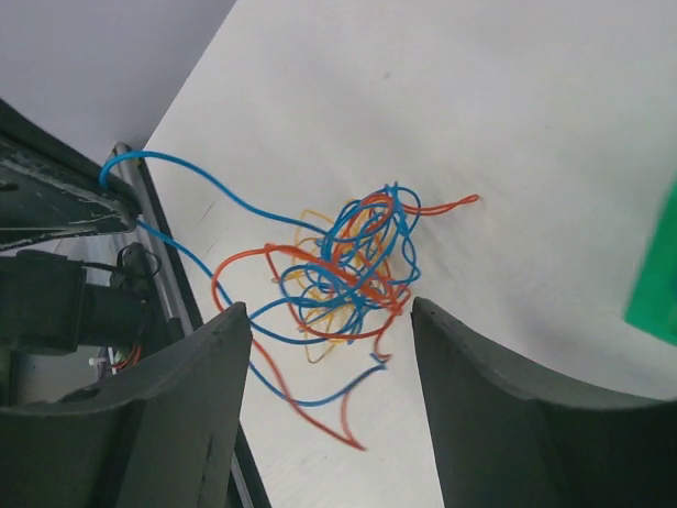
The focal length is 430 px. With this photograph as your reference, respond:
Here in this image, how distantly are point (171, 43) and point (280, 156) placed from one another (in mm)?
326

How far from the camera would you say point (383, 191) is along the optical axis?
0.300 m

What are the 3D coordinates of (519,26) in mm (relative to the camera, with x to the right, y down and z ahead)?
(113, -141, 267)

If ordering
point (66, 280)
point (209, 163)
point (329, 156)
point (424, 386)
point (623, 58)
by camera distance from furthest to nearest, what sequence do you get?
point (209, 163), point (66, 280), point (329, 156), point (623, 58), point (424, 386)

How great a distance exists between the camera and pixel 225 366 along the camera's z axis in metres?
0.114

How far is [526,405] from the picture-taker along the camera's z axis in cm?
6.3

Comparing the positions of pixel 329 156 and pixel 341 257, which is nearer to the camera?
pixel 341 257

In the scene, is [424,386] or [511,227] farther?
[511,227]

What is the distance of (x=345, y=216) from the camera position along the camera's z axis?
0.307m

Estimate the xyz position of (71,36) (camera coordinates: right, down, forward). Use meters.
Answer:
(-0.327, -0.266, 0.522)

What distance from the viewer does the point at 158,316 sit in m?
0.445

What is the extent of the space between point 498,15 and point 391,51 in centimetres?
8.2

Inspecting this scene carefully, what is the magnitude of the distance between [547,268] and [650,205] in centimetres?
5.4

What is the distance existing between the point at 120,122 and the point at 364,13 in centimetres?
42.6

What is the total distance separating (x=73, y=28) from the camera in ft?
1.695

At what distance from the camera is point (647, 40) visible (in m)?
0.220

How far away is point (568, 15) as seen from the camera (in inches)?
9.81

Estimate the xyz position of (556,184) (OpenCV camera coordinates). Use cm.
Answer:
(11.8, -3.8, 23.2)

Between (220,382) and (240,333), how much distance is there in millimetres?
25

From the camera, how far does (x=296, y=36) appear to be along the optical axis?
41.9cm

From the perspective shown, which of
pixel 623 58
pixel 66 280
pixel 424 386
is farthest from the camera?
pixel 66 280

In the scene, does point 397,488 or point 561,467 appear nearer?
point 561,467

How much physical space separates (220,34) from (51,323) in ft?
1.246
